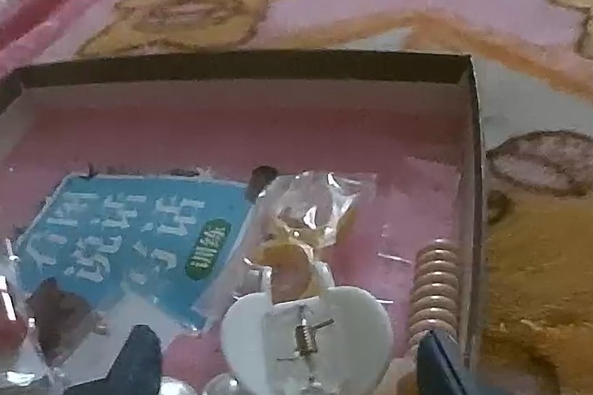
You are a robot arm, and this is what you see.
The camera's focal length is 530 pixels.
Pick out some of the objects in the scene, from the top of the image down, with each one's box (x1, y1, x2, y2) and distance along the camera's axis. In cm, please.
small clear plastic bag: [201, 171, 375, 319], 21.0 cm
blue card: [16, 174, 251, 329], 23.8 cm

